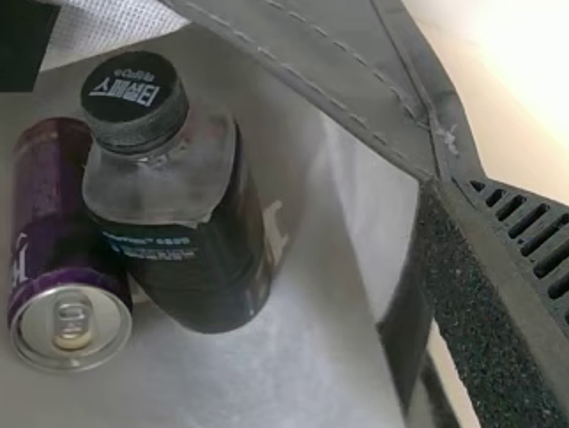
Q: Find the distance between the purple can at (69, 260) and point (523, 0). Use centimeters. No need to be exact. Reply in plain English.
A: The Euclidean distance from the purple can at (69, 260) to point (523, 0) measures 30 cm.
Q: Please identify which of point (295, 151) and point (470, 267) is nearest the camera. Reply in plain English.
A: Between point (470, 267) and point (295, 151), the nearer to the camera turns out to be point (470, 267).
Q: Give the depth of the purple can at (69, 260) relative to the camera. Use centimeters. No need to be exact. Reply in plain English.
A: Along the camera's viewing axis, the purple can at (69, 260) is 32 cm out.
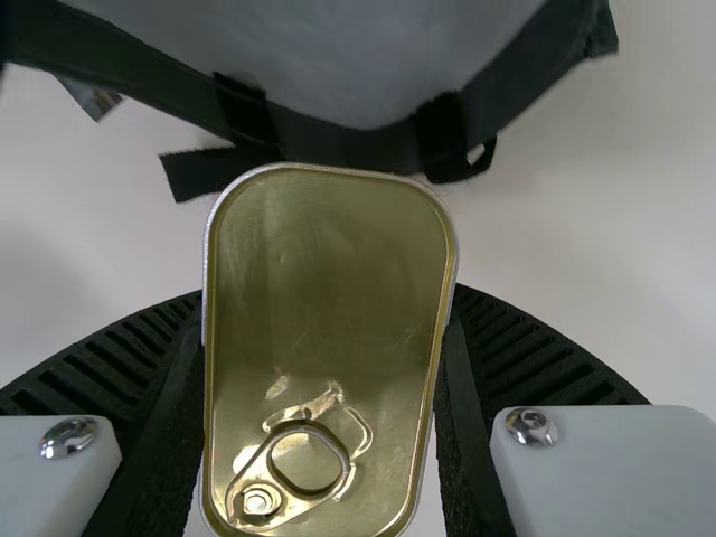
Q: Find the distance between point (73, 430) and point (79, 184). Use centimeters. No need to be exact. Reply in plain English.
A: The Euclidean distance from point (73, 430) to point (79, 184) measures 23 cm.
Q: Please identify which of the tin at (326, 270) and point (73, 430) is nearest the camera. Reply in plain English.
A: Between point (73, 430) and the tin at (326, 270), the nearer to the camera turns out to be point (73, 430).
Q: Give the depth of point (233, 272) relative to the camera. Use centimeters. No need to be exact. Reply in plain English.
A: Along the camera's viewing axis, point (233, 272) is 10 cm out.
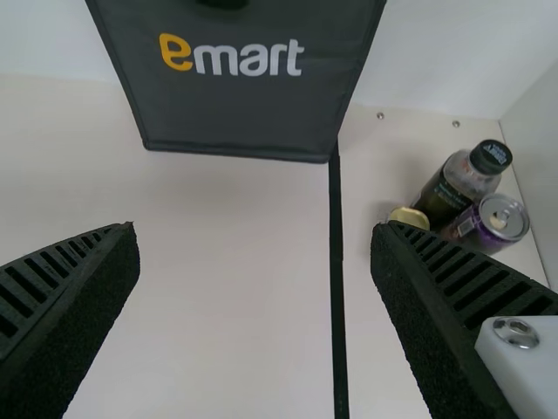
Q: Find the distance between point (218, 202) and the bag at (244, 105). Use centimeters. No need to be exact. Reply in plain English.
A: The Euclidean distance from point (218, 202) to the bag at (244, 105) measures 15 cm.
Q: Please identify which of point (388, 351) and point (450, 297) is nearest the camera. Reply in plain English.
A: Between point (450, 297) and point (388, 351), the nearer to the camera turns out to be point (450, 297).
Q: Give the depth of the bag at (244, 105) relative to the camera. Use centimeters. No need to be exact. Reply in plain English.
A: Along the camera's viewing axis, the bag at (244, 105) is 43 cm out.
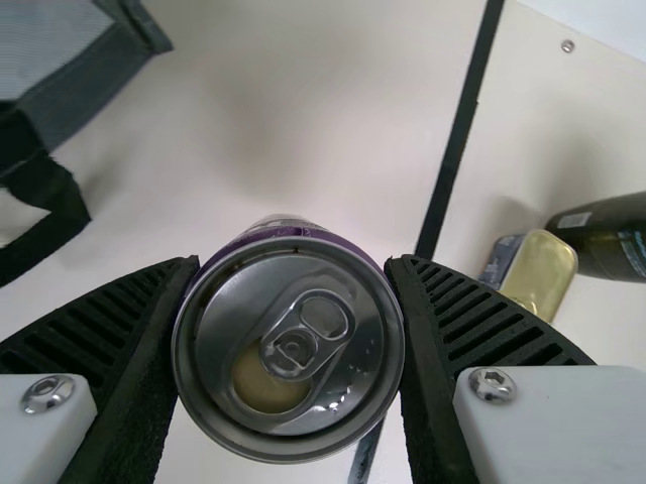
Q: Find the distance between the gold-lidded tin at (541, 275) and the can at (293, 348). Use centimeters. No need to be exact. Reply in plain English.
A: The Euclidean distance from the gold-lidded tin at (541, 275) to the can at (293, 348) measures 31 cm.
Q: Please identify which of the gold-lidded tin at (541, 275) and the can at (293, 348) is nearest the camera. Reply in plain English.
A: Between the can at (293, 348) and the gold-lidded tin at (541, 275), the nearer to the camera turns out to be the can.
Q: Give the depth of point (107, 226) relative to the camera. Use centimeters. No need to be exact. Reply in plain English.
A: Along the camera's viewing axis, point (107, 226) is 32 cm out.
